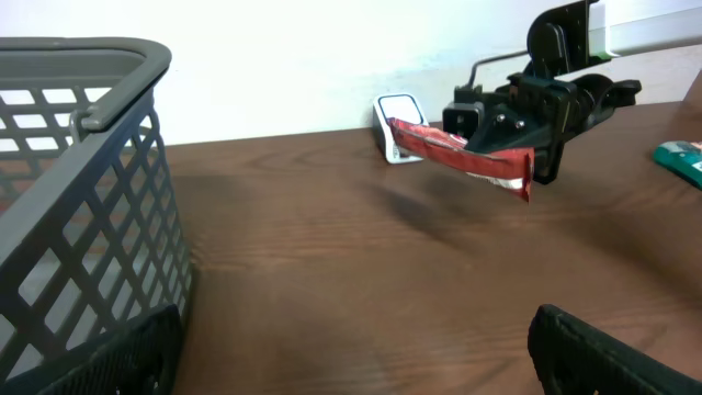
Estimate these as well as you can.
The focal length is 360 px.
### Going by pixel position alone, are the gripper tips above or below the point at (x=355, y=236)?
below

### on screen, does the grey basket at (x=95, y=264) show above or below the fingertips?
above

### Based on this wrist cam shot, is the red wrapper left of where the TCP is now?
nope

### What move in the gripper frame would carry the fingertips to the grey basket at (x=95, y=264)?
left: 15.4 cm / down: 5.7 cm / forward: 10.1 cm

